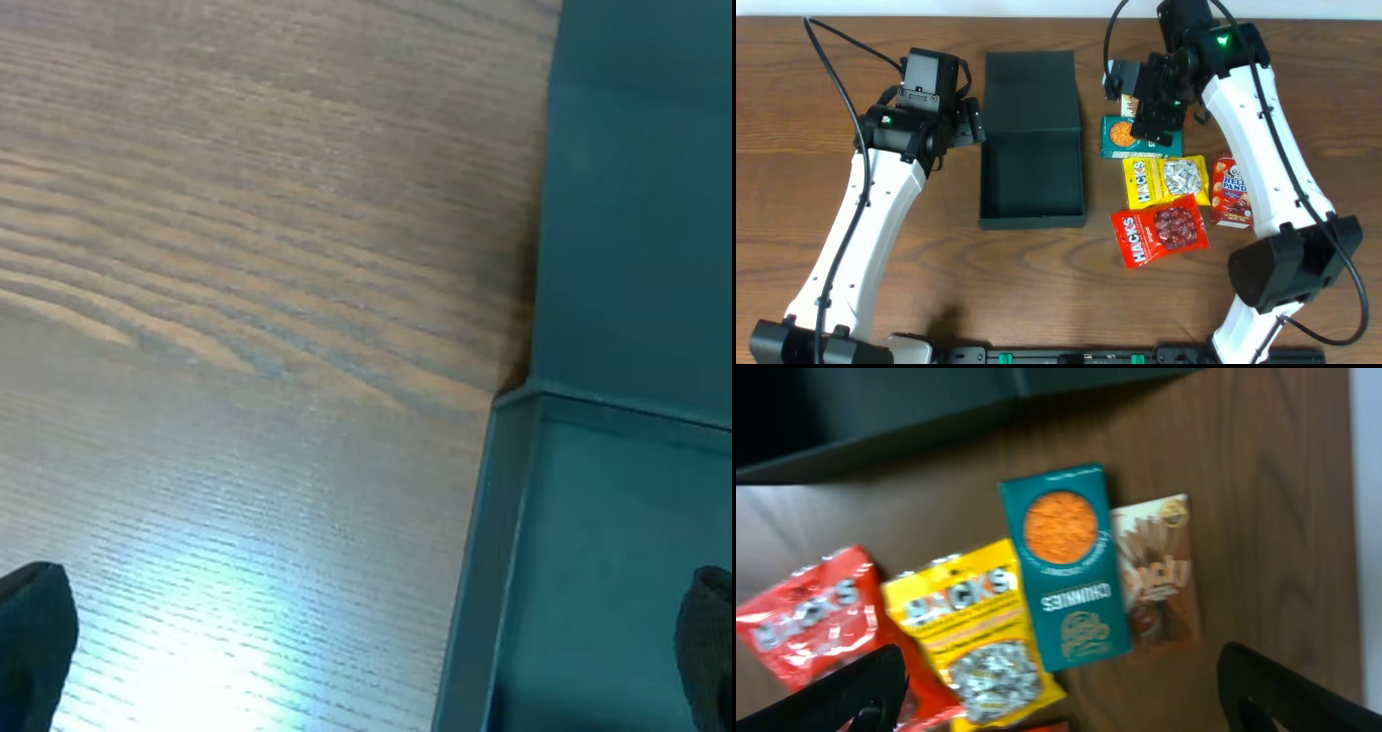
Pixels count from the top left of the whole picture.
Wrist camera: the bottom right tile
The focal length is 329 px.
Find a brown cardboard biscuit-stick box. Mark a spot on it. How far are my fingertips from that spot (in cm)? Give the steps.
Where the fingertips would meet: at (1055, 668), depth ~ 9.5 cm
Brown cardboard biscuit-stick box: at (1160, 575), depth ~ 29.9 cm
Forward = object depth - fingertip depth = 29.9 - 9.5 = 20.4 cm
Right of the fingertips ~ 9.6 cm
Down from the fingertips ~ -1.1 cm
Total distance = sqrt(forward**2 + right**2 + down**2) = sqrt(20.4**2 + 9.6**2 + (-1.1)**2) = 22.6 cm
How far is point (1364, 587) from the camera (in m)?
0.369
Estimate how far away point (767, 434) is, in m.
0.243
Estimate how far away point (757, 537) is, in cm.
25.7
